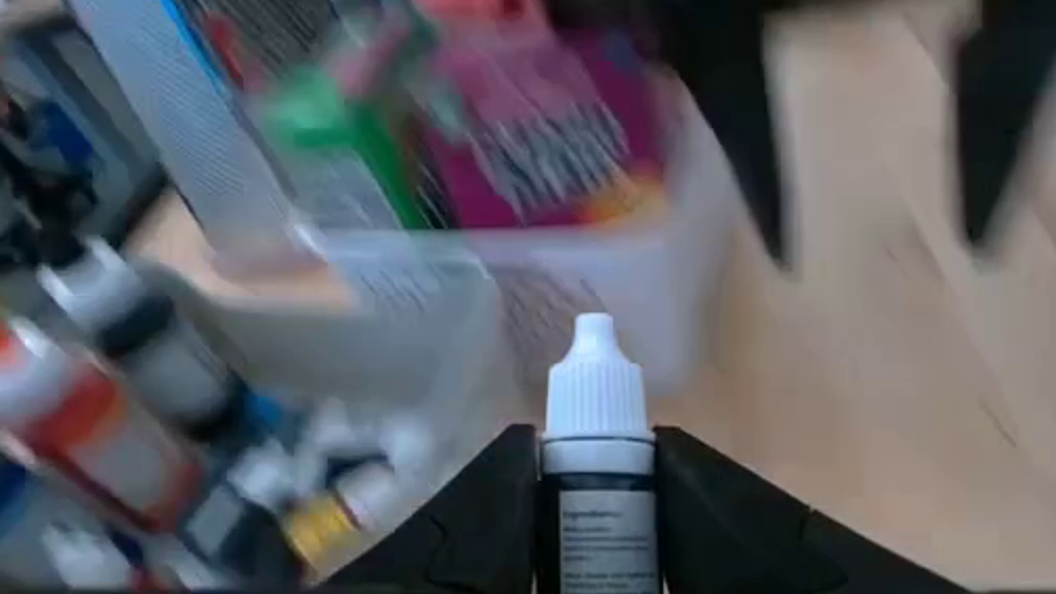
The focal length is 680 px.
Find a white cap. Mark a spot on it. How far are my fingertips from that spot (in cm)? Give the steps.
Where the fingertips would meet: pixel (597, 462), depth ≈ 11.0 cm
White cap: pixel (597, 387), depth ≈ 10.1 cm
Forward = object depth - fingertip depth = 10.1 - 11.0 = -0.9 cm
Right of the fingertips ≈ -0.1 cm
Down from the fingertips ≈ -1.3 cm
Straight-line distance = √(forward² + right² + down²) = √((-0.9)² + (-0.1)² + (-1.3)²) = 1.6 cm
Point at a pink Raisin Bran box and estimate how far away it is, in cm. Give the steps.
Location: (544, 158)
Opposite edges: (426, 134), (657, 125)
Span in the image = √((657 - 426)² + (134 - 125)²) = 231 px
Real span ≈ 7.8 cm
Distance from the camera = focal length × real span / span in the image = 680 × 7.8 / 231 = 23.0 cm
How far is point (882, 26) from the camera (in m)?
0.412
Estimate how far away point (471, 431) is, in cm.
20.4
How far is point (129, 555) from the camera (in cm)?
26.1
